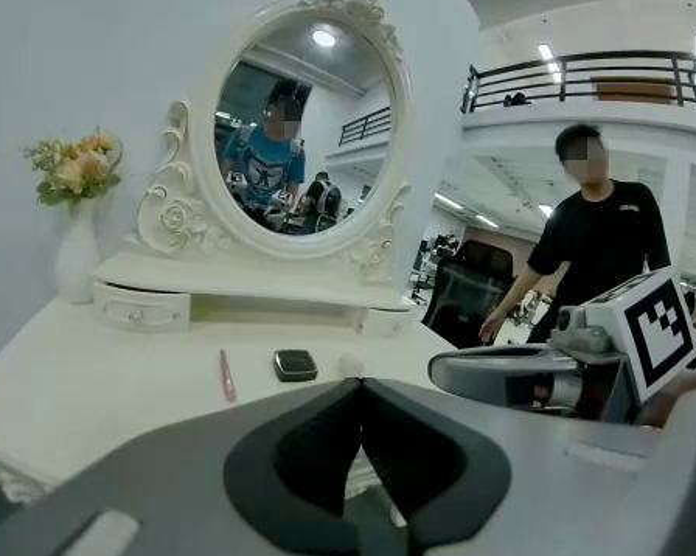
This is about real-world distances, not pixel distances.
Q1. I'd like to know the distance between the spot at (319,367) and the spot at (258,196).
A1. 15.5 inches

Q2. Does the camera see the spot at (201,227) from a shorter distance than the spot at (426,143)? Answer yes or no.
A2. yes

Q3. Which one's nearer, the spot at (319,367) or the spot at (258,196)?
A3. The spot at (319,367) is closest.

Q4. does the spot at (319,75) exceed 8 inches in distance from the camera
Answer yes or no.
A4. yes

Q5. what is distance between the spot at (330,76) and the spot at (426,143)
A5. ~13.6 inches

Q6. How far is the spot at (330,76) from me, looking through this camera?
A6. 18.4 inches from the camera.

